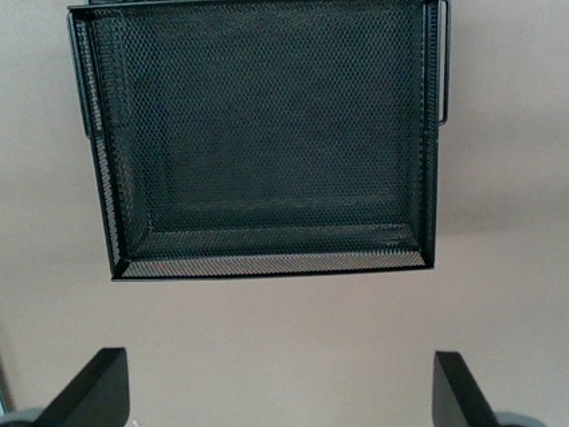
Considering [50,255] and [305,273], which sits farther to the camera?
[50,255]

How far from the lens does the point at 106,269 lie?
1.893ft

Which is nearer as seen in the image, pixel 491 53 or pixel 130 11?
pixel 130 11

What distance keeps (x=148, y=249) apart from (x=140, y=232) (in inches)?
0.76

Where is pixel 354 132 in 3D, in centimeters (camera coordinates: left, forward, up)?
(-6.6, 48.0, 7.6)

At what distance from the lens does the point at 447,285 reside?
56.4 cm

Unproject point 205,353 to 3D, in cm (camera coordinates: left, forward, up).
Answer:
(8.8, 60.8, -15.8)

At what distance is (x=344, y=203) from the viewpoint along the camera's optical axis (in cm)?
51.9

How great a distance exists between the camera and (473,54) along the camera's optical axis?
18.91 inches

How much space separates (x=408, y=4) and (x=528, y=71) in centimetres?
20.4

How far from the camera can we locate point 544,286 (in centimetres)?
55.9

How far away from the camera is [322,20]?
368 millimetres

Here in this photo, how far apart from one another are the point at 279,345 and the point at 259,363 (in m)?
0.033

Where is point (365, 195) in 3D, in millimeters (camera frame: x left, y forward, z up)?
(-81, 512, 18)

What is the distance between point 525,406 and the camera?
613 mm

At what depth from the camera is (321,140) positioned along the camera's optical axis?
0.493 metres

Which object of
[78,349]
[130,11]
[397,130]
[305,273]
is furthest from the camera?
[78,349]

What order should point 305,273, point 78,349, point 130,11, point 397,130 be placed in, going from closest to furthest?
point 130,11 → point 305,273 → point 397,130 → point 78,349

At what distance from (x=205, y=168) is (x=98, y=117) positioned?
0.149 metres

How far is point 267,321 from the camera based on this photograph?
1.934 feet

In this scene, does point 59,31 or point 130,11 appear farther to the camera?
point 59,31

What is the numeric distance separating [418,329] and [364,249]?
0.696ft

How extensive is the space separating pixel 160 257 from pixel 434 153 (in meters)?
0.227
